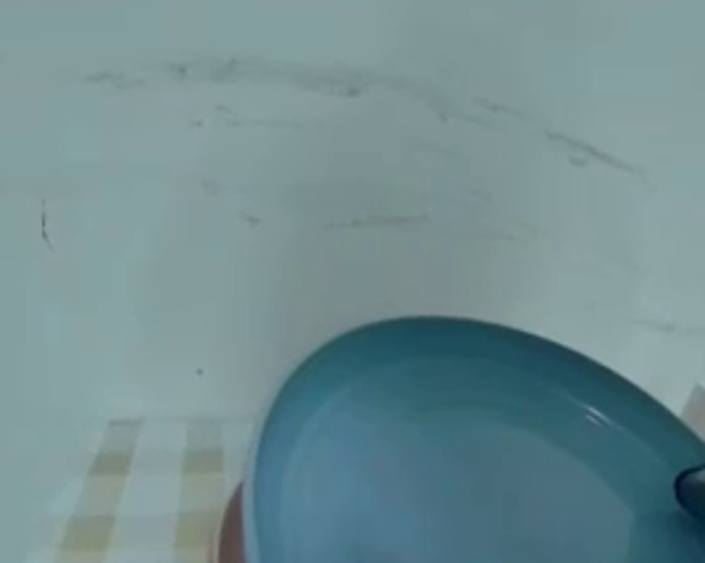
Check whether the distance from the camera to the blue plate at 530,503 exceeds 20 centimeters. No.
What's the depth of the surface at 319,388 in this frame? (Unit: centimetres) Approximately 14.5 centimeters.
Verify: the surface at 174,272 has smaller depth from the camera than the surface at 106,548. No.
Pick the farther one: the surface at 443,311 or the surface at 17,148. The surface at 443,311.
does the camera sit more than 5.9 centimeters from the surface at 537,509 Yes.
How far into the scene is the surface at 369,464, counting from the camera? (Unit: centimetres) Approximately 13.7 centimeters.
